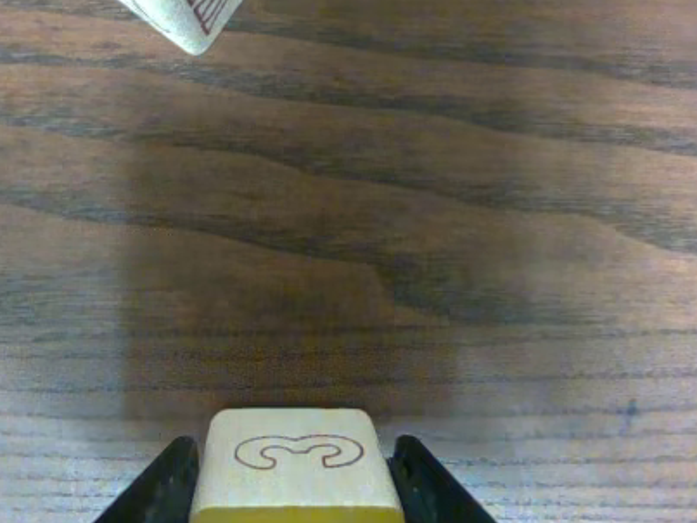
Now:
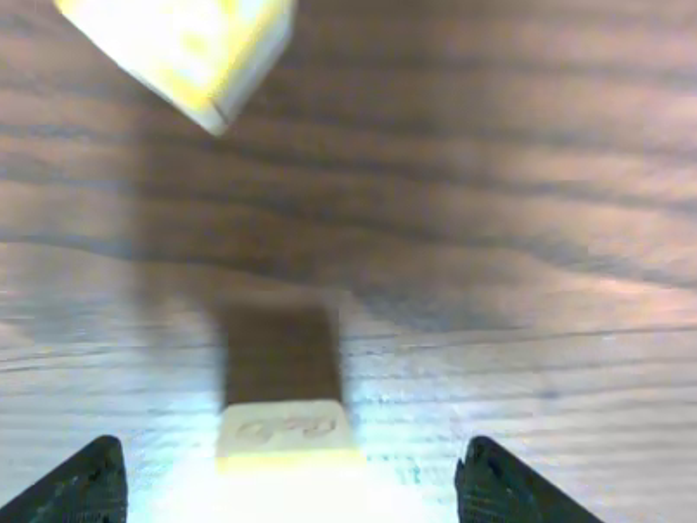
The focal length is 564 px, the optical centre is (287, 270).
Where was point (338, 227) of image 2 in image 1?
[358, 184]
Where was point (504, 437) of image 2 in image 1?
[570, 463]
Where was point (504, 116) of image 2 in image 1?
[580, 43]
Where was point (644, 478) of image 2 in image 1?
out of view
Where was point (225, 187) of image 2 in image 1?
[213, 129]
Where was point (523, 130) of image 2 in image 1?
[605, 62]
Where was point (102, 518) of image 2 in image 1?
on the gripper
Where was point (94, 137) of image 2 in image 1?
[45, 61]
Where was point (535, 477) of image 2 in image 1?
on the gripper
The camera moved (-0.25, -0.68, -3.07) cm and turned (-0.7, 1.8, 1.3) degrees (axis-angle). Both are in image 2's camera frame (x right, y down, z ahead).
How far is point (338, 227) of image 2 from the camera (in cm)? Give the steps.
Match in image 1: (358, 184)
Lens distortion: small
Corrected for the turn = (358, 184) rotated by (0.7, -1.8, -1.3) degrees = (338, 176)
Parallax in y = 176 - 227 = -51 px
Pixels from centre = 176 - 270 = -94 px
Depth = (focal length * move down - pixels from centre * move ahead) / parallax = (564 * (-0.68) - (-94) * (-3.07)) / (-51) = (-383.52 - 288.58) / (-51) = -672.1 / (-51) = 13.2 cm
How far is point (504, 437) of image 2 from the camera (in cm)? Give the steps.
Match in image 1: (570, 463)
Lens distortion: small
Corrected for the turn = (570, 463) rotated by (0.7, -1.8, -1.3) degrees = (551, 446)
Parallax in x = 551 - 504 = 47 px
Pixels from centre = 551 - 287 = 264 px
Depth = (focal length * move right - pixels from centre * move ahead) / parallax = (564 * (-0.25) - 264 * (-3.07)) / 47 = (-141 - (-810.48)) / 47 = 669.48 / 47 = 14.2 cm
